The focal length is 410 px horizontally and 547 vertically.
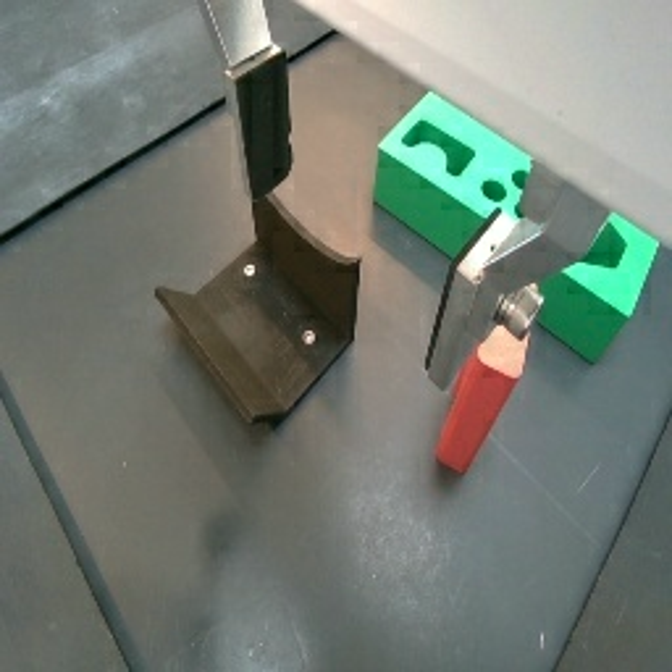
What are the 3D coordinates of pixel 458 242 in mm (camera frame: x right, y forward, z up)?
(118, 371, 63)

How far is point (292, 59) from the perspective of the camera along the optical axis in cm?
53.4

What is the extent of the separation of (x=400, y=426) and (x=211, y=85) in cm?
39.7

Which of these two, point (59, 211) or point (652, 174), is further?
point (59, 211)

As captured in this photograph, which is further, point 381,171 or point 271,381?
point 381,171

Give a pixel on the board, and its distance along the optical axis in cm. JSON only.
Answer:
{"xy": [452, 190], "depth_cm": 35.3}

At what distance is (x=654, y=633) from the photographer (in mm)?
222

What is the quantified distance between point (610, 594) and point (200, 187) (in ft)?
1.38

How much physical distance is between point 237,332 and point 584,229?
28.4cm

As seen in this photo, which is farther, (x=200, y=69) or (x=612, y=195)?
(x=200, y=69)

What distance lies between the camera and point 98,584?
10.22 inches

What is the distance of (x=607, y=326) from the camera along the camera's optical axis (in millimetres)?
312

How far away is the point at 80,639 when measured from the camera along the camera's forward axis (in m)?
0.23

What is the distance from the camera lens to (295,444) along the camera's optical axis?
0.994ft

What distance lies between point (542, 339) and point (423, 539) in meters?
0.17

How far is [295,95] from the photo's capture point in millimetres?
499

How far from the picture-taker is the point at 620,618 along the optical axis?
0.775 feet

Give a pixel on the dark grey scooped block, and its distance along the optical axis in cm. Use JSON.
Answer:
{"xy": [266, 324], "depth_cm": 34.2}

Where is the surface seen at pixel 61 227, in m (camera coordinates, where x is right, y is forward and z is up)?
(-0.259, 0.394, 0.080)
